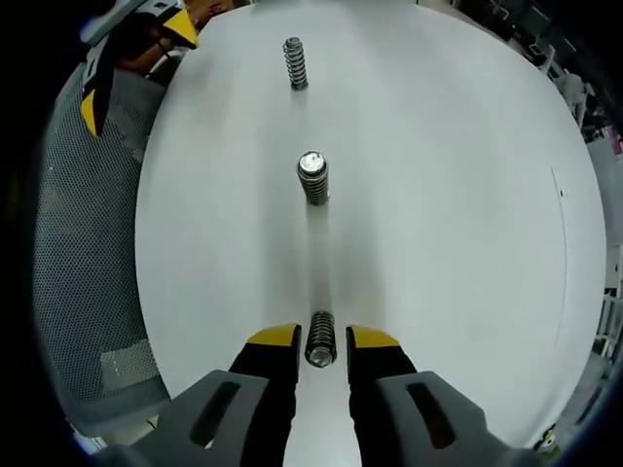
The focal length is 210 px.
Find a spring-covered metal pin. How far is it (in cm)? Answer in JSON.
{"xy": [312, 167], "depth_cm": 9.4}
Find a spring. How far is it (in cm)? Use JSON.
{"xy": [321, 352], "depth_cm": 9.0}
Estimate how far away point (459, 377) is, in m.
0.131
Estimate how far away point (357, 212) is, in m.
0.148
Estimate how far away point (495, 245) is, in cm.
14.2
